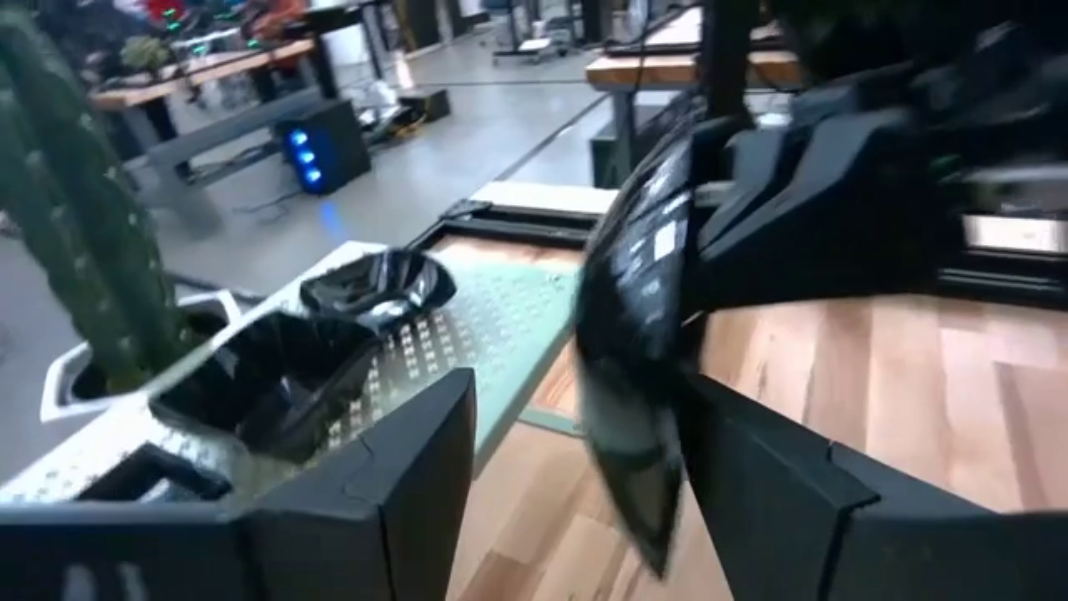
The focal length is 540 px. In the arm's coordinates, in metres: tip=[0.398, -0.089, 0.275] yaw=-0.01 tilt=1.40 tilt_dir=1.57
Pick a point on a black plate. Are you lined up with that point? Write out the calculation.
Black plate: pixel (631, 361)
Going straight down, the gripper lands at: (587, 399)
Gap right in the picture ≈ 0.008 m
Gap up in the picture ≈ -0.005 m (as if seen from straight overhead; perspective puts the point's pixel above the landing spot)
Picture right, in the arm's axes = (cos(yaw), sin(yaw)) = (cos(-0.01), sin(-0.01)) = (1.000, -0.010)
Picture up, in the arm's axes = (-sin(yaw), cos(yaw)) = (0.010, 1.000)
Move = gap right * picture right + gap up * picture up = 0.008 * (1.000, -0.010) + (-0.005) * (0.010, 1.000) = (0.008, -0.005) m
Target = tip + move = (0.398, -0.089) + (0.008, -0.005) = (0.406, -0.094) m
Distance to move = sqrt(0.008^2 + (-0.005)^2) = 0.009 m
Lined up (within 0.02 m)? 0.009 < 0.02, so yes
